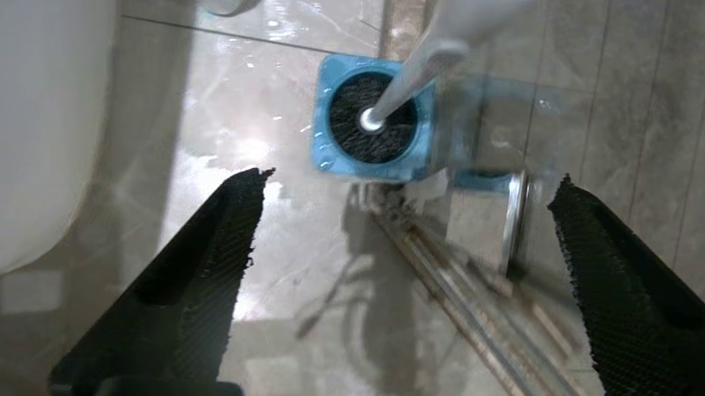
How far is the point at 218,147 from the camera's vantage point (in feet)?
1.738

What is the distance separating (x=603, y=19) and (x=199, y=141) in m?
0.534

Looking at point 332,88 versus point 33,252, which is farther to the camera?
point 33,252

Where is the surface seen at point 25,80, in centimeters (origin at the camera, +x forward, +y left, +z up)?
(37.6, 27.8, 9.9)

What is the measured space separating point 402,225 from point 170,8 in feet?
1.222

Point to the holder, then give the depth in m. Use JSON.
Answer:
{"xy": [327, 164], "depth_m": 0.372}

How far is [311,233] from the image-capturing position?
1.809 feet

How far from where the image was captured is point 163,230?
529 millimetres

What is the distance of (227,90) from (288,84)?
0.074 metres

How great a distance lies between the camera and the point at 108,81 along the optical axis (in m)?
0.508

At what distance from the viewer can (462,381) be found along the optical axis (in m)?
0.586

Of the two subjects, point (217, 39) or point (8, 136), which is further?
point (217, 39)

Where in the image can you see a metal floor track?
(473, 302)

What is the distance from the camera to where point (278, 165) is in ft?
1.769

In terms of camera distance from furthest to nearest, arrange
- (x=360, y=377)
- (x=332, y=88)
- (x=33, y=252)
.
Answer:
1. (x=360, y=377)
2. (x=33, y=252)
3. (x=332, y=88)

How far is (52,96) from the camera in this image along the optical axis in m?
0.416

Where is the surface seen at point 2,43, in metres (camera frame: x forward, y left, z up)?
(0.341, 0.268, 0.118)

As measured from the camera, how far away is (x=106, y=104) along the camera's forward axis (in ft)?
1.681

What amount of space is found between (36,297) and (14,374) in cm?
9.8
